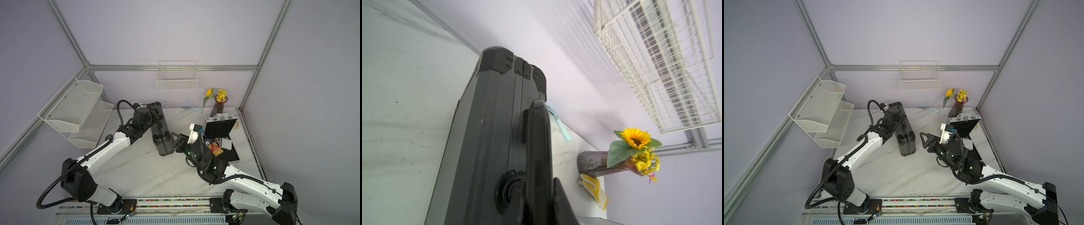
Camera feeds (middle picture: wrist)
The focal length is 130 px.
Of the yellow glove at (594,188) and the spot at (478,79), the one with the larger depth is the yellow glove at (594,188).
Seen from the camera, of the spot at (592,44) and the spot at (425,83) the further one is the spot at (592,44).
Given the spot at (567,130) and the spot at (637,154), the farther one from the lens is the spot at (567,130).
